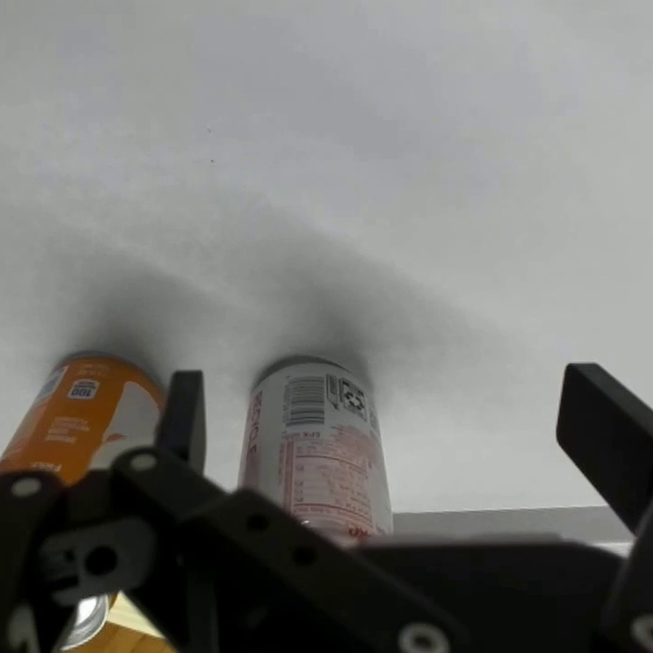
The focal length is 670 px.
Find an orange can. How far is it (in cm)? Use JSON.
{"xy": [84, 412], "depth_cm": 24.9}
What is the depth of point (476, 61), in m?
0.224
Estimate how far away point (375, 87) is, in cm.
22.9
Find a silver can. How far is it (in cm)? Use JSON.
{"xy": [311, 444], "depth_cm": 23.3}
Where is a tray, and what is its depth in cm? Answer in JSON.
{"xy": [488, 182], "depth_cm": 24.3}
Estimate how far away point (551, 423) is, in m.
0.291
